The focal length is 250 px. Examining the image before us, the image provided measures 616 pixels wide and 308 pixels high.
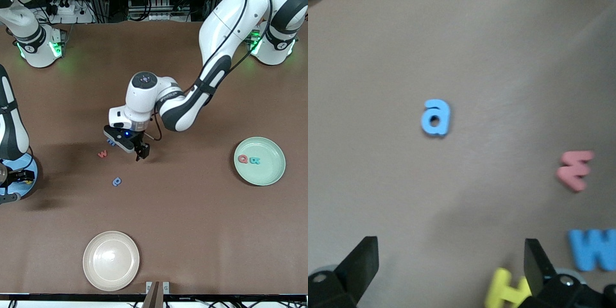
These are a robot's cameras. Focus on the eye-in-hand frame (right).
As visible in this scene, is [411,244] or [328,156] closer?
[411,244]

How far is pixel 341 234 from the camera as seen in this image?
210 mm

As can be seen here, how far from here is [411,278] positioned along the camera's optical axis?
0.656ft

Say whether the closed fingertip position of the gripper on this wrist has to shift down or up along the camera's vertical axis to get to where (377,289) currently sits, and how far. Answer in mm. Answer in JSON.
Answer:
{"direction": "down", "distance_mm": 45}

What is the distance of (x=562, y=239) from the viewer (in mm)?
202

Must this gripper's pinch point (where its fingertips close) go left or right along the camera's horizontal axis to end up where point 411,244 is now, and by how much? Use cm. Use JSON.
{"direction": "left", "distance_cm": 3.6}

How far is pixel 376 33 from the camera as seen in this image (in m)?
0.256

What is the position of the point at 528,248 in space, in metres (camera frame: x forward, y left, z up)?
(0.137, -0.037, -0.053)

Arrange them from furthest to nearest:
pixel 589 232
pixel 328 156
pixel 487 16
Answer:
pixel 487 16
pixel 328 156
pixel 589 232

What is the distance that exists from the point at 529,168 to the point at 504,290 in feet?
0.329

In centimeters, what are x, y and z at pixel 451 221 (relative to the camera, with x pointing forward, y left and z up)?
(20.9, 0.8, -5.7)

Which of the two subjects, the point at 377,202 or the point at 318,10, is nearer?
the point at 377,202

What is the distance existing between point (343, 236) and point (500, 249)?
0.133 m

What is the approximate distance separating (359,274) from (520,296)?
0.124 m

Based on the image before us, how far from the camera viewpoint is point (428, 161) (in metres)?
0.222

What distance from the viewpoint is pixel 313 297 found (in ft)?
0.302

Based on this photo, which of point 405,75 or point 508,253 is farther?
point 405,75

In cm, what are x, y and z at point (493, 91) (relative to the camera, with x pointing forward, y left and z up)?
(23.6, -3.0, 5.9)

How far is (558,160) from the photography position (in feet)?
0.715

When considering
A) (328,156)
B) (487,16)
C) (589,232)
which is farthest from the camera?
(487,16)

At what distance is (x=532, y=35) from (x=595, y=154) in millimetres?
133

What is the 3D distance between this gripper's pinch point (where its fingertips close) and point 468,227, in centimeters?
4.6

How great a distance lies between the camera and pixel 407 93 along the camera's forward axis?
0.783ft

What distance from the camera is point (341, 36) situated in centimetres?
25.6

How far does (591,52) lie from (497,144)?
0.438 feet

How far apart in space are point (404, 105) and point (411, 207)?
9.5 cm

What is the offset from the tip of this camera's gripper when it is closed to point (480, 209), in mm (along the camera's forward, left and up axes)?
(47, -23, 17)
